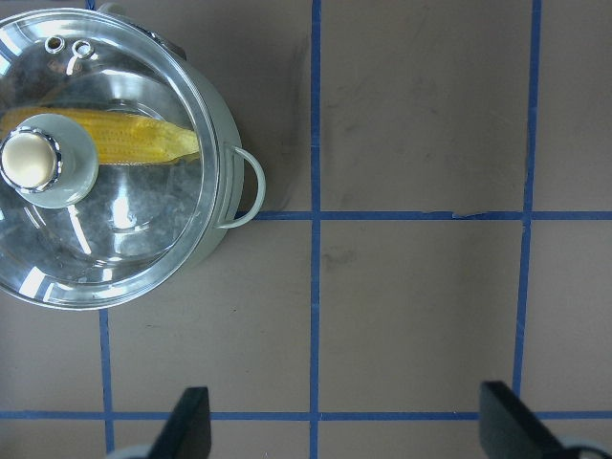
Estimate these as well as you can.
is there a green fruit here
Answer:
no
Where in the image do you see the lid, and how far from the camera (in centimeters)?
Answer:
124,238, 41 cm
